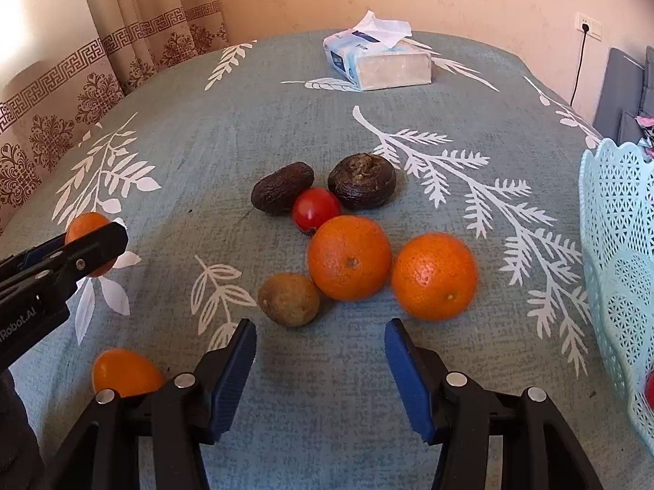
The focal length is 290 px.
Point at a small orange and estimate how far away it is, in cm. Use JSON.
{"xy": [435, 273], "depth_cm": 10.5}
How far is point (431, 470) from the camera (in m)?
0.084
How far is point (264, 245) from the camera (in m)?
0.167
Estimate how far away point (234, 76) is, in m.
0.355
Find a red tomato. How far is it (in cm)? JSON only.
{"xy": [317, 206], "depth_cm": 15.1}
